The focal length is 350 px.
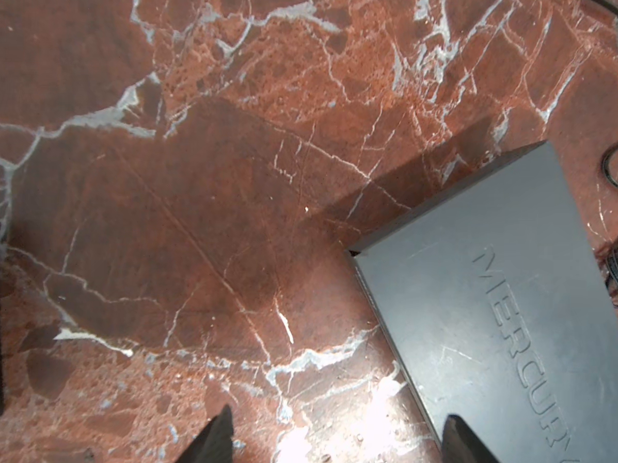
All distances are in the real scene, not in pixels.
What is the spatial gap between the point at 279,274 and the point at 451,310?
7.3 cm

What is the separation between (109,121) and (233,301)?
0.080m

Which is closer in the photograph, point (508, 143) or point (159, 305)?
point (159, 305)

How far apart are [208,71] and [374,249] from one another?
0.095 meters

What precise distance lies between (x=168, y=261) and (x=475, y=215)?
0.411ft

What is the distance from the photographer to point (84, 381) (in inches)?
5.46

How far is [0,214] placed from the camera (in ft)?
0.442

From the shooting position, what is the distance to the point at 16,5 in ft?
0.444

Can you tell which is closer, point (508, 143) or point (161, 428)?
point (161, 428)

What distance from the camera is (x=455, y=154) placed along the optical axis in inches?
6.47

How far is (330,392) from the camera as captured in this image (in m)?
0.154

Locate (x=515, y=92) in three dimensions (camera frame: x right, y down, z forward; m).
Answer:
(0.105, -0.066, 0.170)

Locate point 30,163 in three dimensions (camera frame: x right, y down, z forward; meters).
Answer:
(-0.101, -0.023, 0.136)

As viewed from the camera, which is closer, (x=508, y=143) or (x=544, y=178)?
(x=544, y=178)

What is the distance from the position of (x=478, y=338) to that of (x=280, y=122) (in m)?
0.119

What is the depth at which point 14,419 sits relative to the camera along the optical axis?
135 mm

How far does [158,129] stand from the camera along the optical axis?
0.143m

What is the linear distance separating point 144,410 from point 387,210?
0.127m

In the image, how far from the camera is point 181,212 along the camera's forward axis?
0.474 ft

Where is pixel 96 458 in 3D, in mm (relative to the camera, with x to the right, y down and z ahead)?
(-81, 82, 139)

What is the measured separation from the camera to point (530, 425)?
0.144 metres
